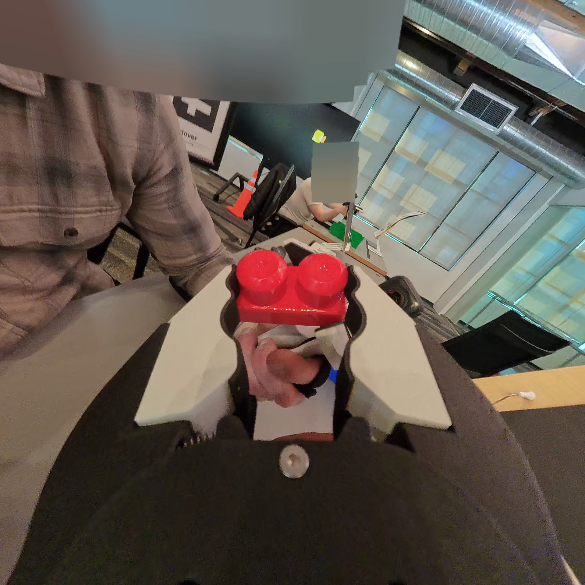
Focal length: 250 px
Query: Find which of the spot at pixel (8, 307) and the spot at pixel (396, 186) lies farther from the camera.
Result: The spot at pixel (396, 186)
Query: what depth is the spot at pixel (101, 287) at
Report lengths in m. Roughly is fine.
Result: 0.46 m
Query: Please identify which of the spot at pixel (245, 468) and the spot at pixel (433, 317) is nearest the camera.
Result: The spot at pixel (245, 468)
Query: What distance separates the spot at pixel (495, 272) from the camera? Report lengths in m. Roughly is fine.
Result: 4.34 m
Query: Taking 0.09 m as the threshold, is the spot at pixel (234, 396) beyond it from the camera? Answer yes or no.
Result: No
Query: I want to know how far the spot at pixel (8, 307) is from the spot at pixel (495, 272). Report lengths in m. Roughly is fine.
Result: 5.64 m
